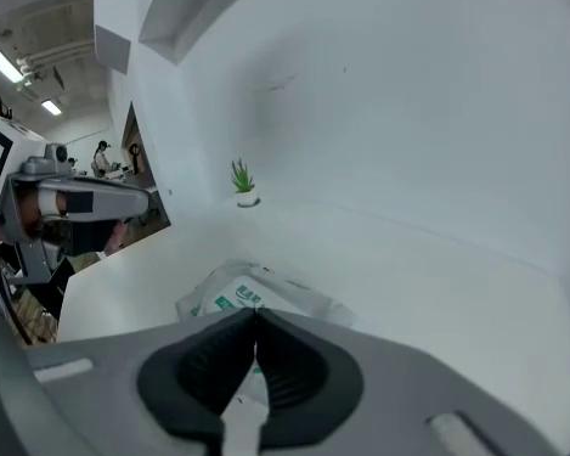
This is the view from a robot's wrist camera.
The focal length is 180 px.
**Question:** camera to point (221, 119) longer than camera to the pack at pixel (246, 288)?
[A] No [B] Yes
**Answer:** B

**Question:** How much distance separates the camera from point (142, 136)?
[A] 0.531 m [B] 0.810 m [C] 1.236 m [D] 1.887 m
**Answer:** B

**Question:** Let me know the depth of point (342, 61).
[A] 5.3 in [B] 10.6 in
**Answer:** B

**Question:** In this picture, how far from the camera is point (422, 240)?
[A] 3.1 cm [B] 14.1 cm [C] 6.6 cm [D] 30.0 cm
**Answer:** D

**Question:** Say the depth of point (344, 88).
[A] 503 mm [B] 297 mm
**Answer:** B

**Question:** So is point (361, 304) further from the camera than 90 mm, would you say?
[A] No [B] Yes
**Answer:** B

